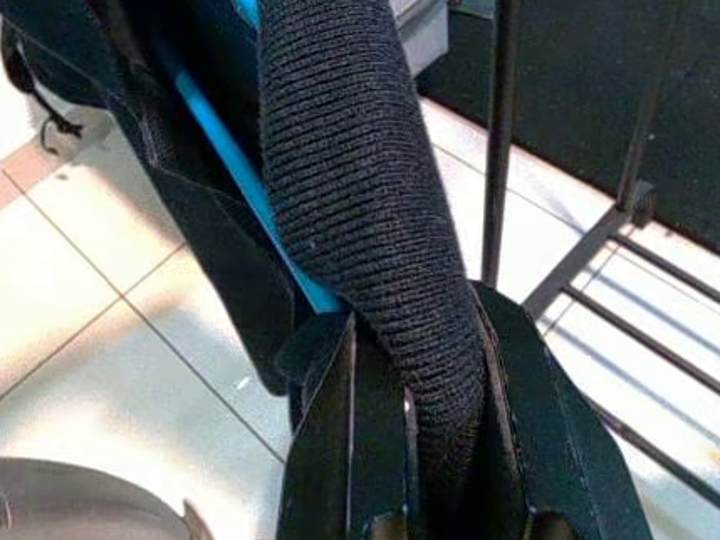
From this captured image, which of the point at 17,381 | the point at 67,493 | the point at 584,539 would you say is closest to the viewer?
the point at 584,539

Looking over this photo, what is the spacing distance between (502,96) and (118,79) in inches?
16.74

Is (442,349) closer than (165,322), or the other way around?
(442,349)

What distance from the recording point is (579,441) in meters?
0.072

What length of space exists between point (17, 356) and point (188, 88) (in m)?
1.050

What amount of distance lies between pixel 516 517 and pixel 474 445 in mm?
11

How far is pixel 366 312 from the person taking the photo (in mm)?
77

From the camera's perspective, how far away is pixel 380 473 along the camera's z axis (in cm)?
6.6

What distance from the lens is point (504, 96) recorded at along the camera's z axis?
521 millimetres

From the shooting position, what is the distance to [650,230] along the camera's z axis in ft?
3.300

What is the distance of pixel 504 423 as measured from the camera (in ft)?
0.237

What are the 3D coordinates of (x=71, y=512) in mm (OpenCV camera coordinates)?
(-185, 155, 454)

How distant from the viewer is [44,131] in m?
1.190

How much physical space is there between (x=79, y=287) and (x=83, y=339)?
0.095 m

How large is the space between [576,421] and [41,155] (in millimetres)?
1301

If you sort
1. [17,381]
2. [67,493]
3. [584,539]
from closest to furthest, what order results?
1. [584,539]
2. [67,493]
3. [17,381]

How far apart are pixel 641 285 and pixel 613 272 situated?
0.042 metres

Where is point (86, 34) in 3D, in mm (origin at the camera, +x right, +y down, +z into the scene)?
(-56, -49, 137)

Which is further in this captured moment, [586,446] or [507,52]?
[507,52]

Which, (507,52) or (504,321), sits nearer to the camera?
(504,321)

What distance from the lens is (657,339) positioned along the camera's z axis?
90.3 centimetres

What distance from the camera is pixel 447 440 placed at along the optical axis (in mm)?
76

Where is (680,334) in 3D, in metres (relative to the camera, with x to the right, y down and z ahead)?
(0.428, 0.085, 0.905)
